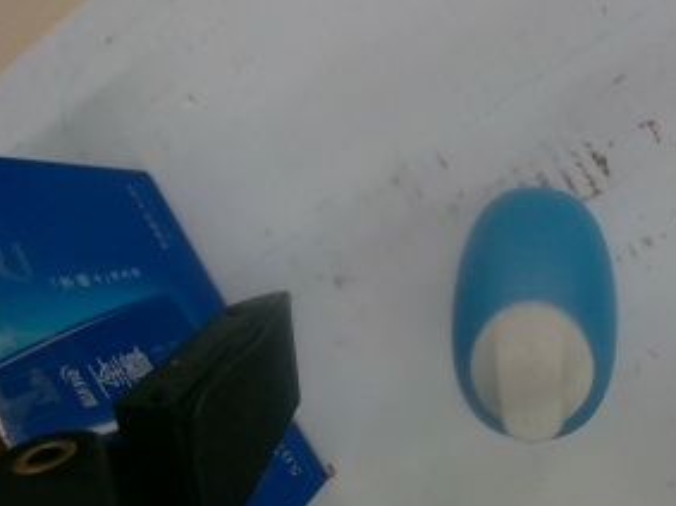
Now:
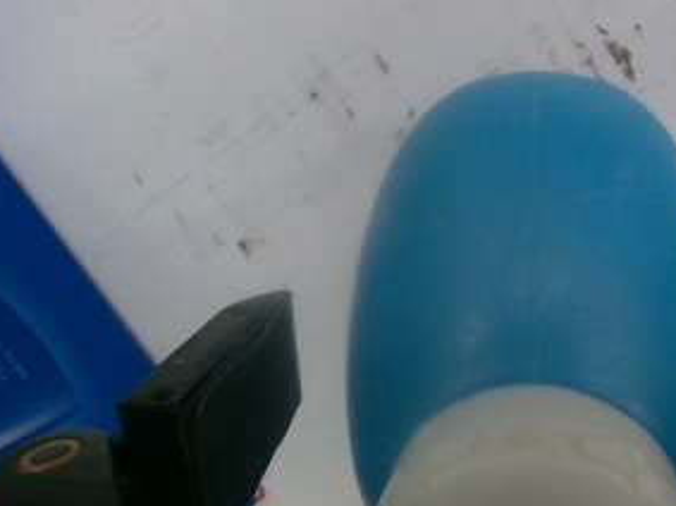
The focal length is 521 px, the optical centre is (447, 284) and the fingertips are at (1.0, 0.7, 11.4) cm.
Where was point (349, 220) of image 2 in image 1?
[414, 266]
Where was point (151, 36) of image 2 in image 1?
[289, 140]
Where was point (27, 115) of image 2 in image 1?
[197, 188]
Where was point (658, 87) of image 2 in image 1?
[625, 180]
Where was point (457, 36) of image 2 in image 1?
[493, 146]
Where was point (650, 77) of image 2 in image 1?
[620, 174]
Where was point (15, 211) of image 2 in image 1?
[183, 252]
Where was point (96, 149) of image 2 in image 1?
[241, 211]
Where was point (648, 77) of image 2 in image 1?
[619, 174]
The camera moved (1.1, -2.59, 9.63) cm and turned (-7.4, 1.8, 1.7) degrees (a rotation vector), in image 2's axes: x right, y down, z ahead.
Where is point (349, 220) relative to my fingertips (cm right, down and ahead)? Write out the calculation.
Match in image 1: (414, 266)
Lens distortion: small
Without the rotation = (414, 266) rotated by (7.4, -1.8, -1.7) degrees = (395, 199)
Shift in x = 395 − 349 = 46 px
Pixels from centre = 395 − 447 = -52 px
Depth = (focal length × move right − pixels from centre × move ahead) ÷ shift = (521 × 1.1 − (-52) × 9.63) ÷ 46 = (573.1 − (-500.76)) ÷ 46 = 1073.86 ÷ 46 = 23.3 cm
Right of the camera = (x − centre x) × depth ÷ focal length = (349 − 447) × 23.3 ÷ 521 = -4.4 cm
Down from the camera = (y − centre y) × depth ÷ focal length = (220 − 284) × 23.3 ÷ 521 = -2.9 cm
Offset = (right, down, depth) − fingertips = (-4.4, -2.9, 23.3) − (1.0, 0.7, 11.4) = (-5.4, -3.6, 11.9) cm
Would closing now pinch that exact spot? no
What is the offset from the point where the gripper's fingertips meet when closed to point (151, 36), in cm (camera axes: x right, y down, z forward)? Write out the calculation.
Match in image 1: (289, 140)
Lens distortion: small
Without the rotation = (289, 140) rotated by (7.4, -1.8, -1.7) degrees = (258, 68)
Shift in x = 258 − 151 = 107 px
Pixels from centre = 258 − 447 = -189 px
Depth = (focal length × move right − pixels from centre × move ahead) ÷ shift = (521 × 1.1 − (-189) × 9.63) ÷ 107 = (573.1 − (-1820.07)) ÷ 107 = 2393.17 ÷ 107 = 22.4 cm
Right of the camera ≈ -12.9 cm
Down from the camera ≈ -10.8 cm
Offset = (right, down, depth) − fingertips = (-12.9, -10.8, 22.4) − (1.0, 0.7, 11.4) = (-13.9, -11.5, 11.0) cm
Would closing now pinch that exact spot? no
